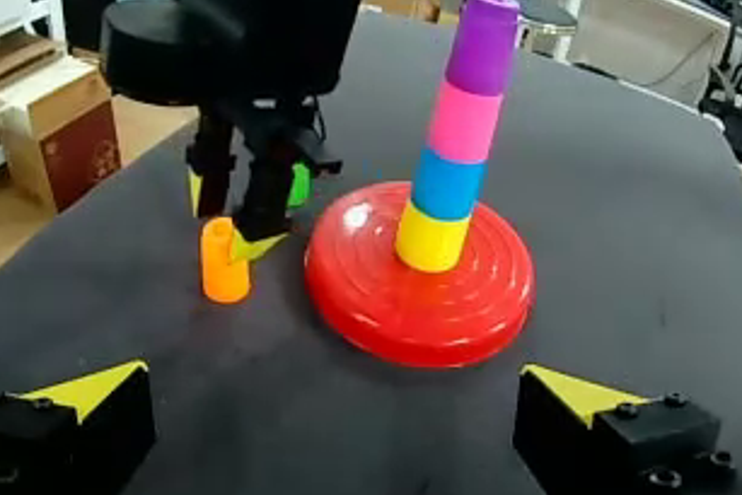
<question>Treating the image as a 2D array with row 0 at the bottom, is the purple cylinder near column 491, row 15 in a higher-numbered row than the pink plastic cylinder near column 465, row 124?</question>
<answer>yes</answer>
<question>If this photo were printed on thin paper and viewed from the printed side, on which side would the purple cylinder near column 491, row 15 be: right or left?</question>
<answer>right</answer>
<question>Going from the top of the image toward the bottom, which do you get to later: the yellow cylinder near column 426, row 240 or the purple cylinder near column 491, row 15?</question>
<answer>the yellow cylinder</answer>
